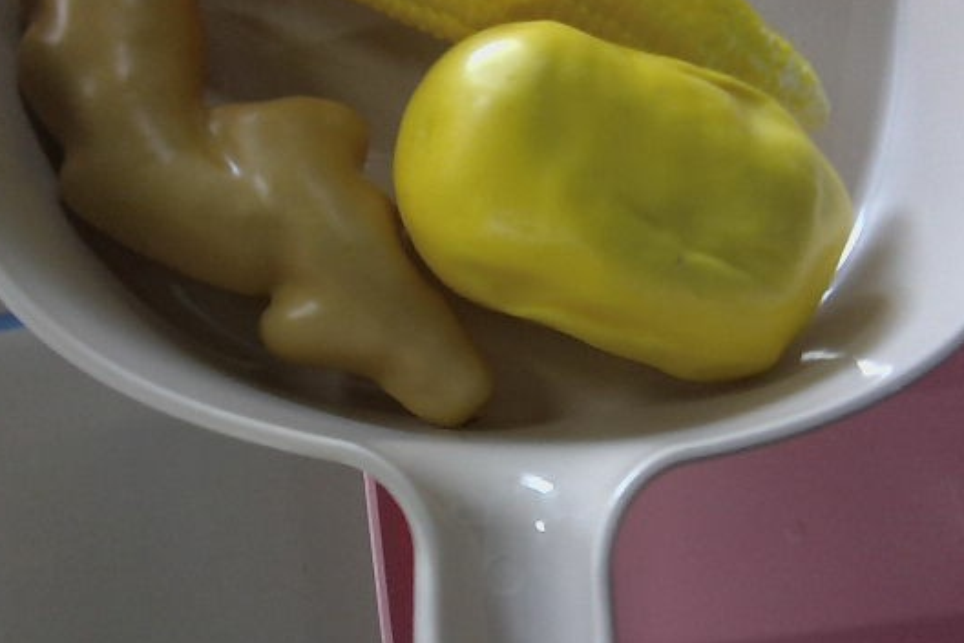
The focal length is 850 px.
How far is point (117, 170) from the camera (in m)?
0.163
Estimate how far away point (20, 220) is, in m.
0.162
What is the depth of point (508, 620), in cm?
12.4
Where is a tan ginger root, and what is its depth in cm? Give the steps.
Pixel: (251, 198)
Edge pixels: (177, 269), (323, 101)
Size in pixels = sqrt((323 - 177)**2 + (269 - 101)**2) = 223 px
Physical size ~ 4.5 cm
Distance from the camera = focal length * physical size / size in pixels = 850 * 4.5 / 223 = 17.2 cm
